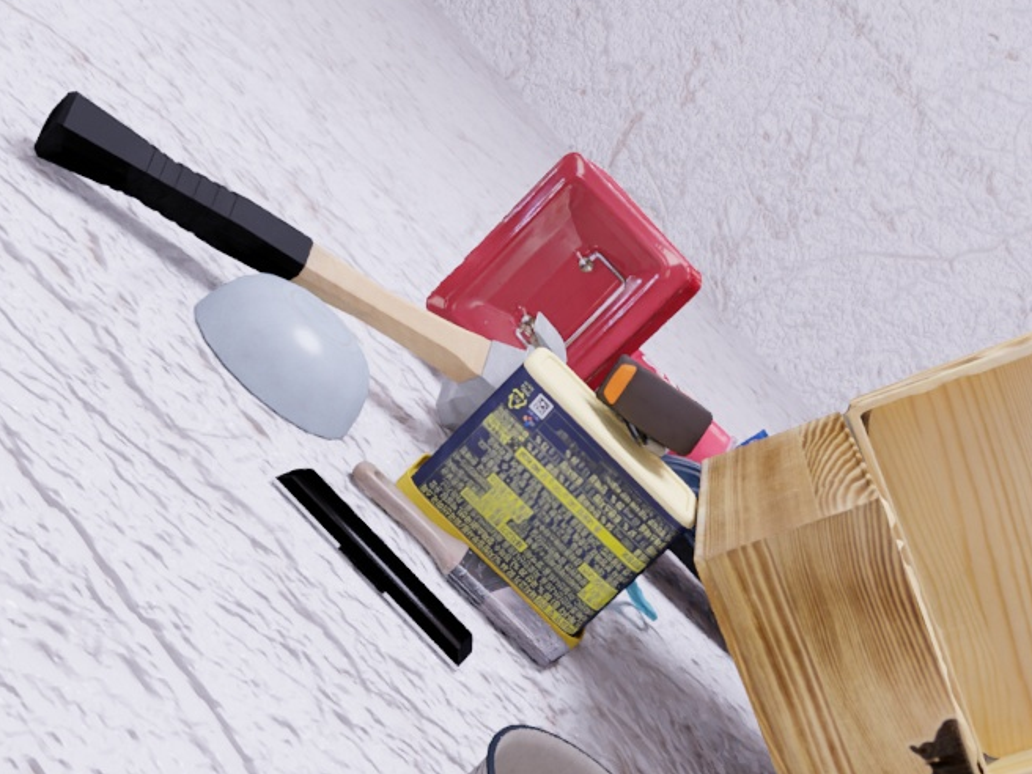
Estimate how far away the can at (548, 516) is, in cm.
80.6
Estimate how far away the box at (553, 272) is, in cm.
102.3
